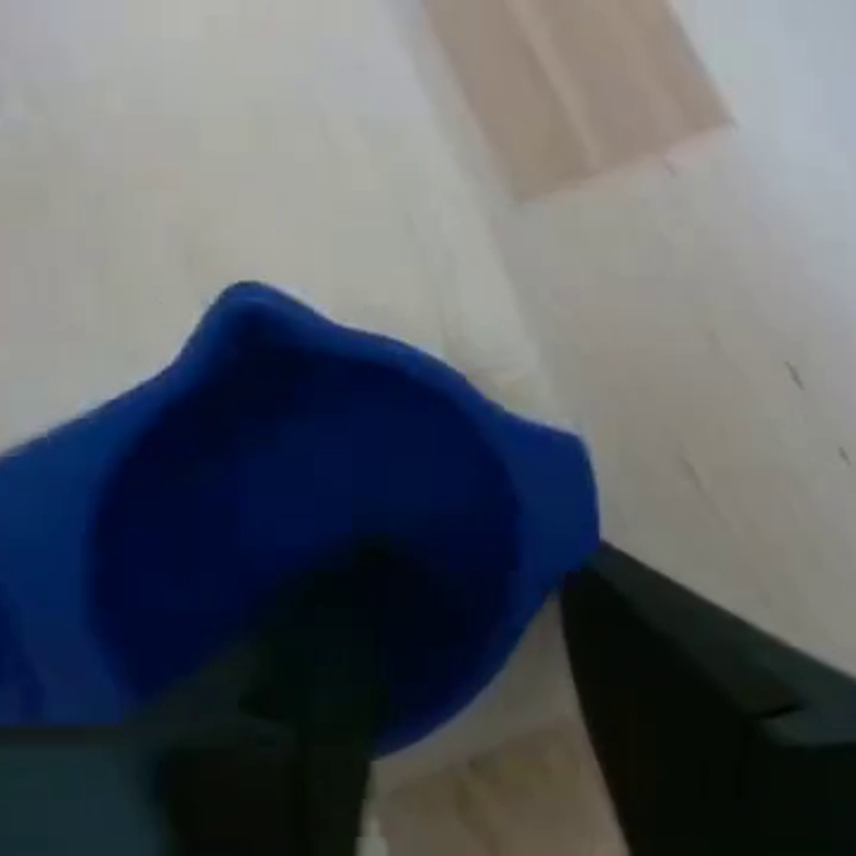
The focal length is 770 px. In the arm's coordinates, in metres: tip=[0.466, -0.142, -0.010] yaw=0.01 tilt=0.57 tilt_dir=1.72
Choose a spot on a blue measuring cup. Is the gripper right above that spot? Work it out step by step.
Blue measuring cup: at (319, 524)
Going straight down, the gripper lands at: (468, 570)
Offset right in the image ≈ -0.019 m
Offset up in the image ≈ 0.005 m
Image right, in the arm's axes = (cos(yaw), sin(yaw)) = (cos(0.01), sin(0.01)) = (1.000, 0.010)
Image up, in the arm's axes = (-sin(yaw), cos(yaw)) = (-0.010, 1.000)
Move = offset right × image right + offset up × image up = -0.019 × (1.000, 0.010) + 0.005 × (-0.010, 1.000) = (-0.019, 0.005) m
Goal = tip + move = (0.466, -0.142) + (-0.019, 0.005) = (0.447, -0.137) m
Length of the move = √((-0.019)² + 0.005²) = 0.01965 m
Lined up (within 0.02 m)? 0.01965 < 0.02, so yes
